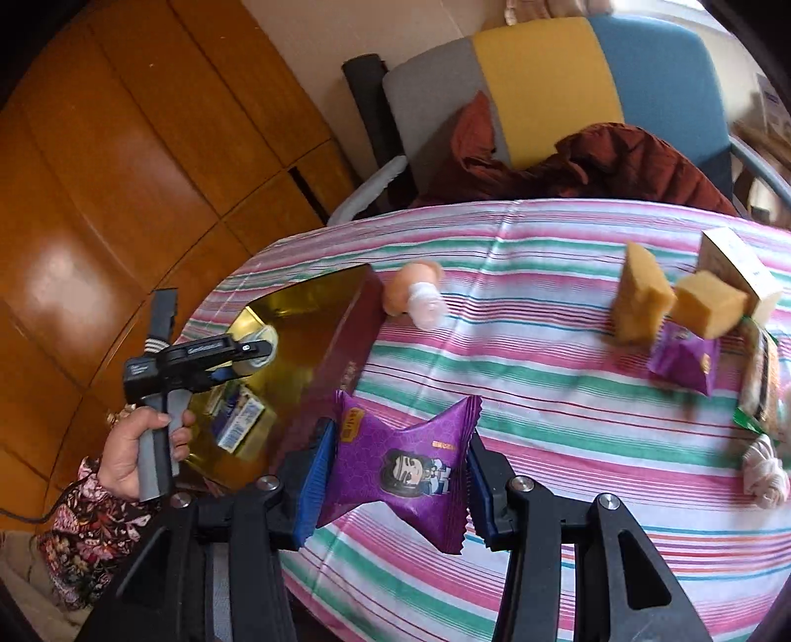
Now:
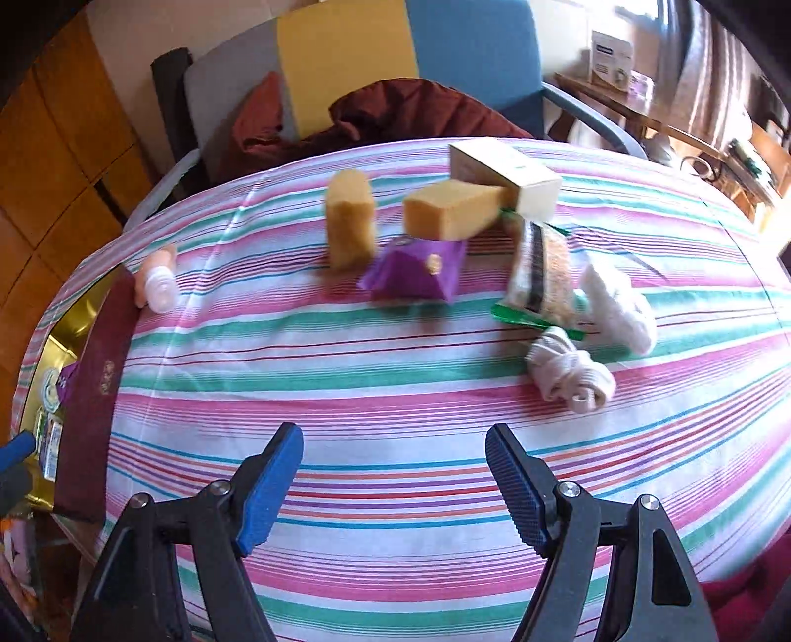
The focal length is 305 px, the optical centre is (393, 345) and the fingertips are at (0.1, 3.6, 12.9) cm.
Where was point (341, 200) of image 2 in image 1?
[649, 285]
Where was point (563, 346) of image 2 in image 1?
[768, 453]
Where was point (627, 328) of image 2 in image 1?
out of view
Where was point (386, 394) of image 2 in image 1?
[653, 467]
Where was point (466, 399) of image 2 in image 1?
[701, 482]
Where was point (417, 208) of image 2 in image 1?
[687, 299]
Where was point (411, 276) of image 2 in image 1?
[687, 368]
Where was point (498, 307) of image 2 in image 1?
[738, 411]
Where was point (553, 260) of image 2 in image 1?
[771, 374]
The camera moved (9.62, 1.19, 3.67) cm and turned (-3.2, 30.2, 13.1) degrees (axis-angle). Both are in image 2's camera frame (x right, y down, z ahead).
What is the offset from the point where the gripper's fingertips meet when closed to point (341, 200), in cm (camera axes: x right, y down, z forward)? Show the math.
In image 1: (649, 285)
Lens distortion: too large to triangulate
Estimated depth ≈ 17.3 cm
Right of the camera ≈ -3.2 cm
Down from the camera ≈ -9.1 cm
From the fingertips = (right, down, depth) − fingertips = (-3.2, -9.1, 17.3) − (0.1, 3.6, 12.9) = (-3.3, -12.7, 4.4) cm
Is that point where the fingertips would close? no
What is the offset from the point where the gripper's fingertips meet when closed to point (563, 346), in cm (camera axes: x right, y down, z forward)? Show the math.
In image 1: (768, 453)
Lens distortion: too large to triangulate
Estimated depth ≈ 14.3 cm
Right of the camera ≈ 9.0 cm
Down from the camera ≈ 0.1 cm
From the fingertips = (right, down, depth) − fingertips = (9.0, 0.1, 14.3) − (0.1, 3.6, 12.9) = (8.9, -3.5, 1.4) cm
Is that point where the fingertips would close? no
